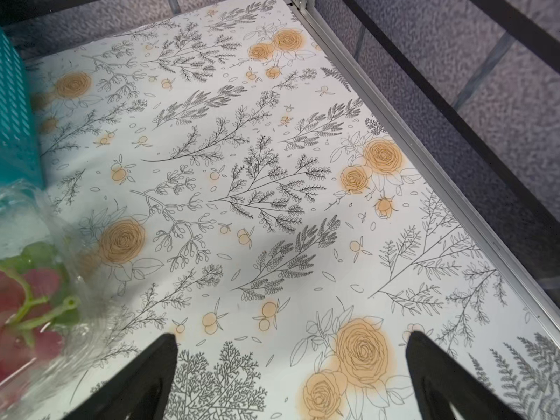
Tell me the distance from the viewpoint to the surface at <428, 24>. Reply in plain English.
Answer: Around 243 millimetres.
Which lies at the greater depth: the surface at <235, 340> or the surface at <71, 194>? Reply in plain English.
Answer: The surface at <71, 194> is the more distant one.
Tell me how far into the scene the surface at <281, 186> sits, measured from the camera. Reply in plain English.
Answer: The depth is 231 millimetres.
What distance separates the surface at <252, 378> from the camera? Reply in plain English.
Answer: Close to 173 millimetres.
Say whether the surface at <99, 223> is located less than 550 millimetres from the camera that shot this. (Y/N)
Answer: Y
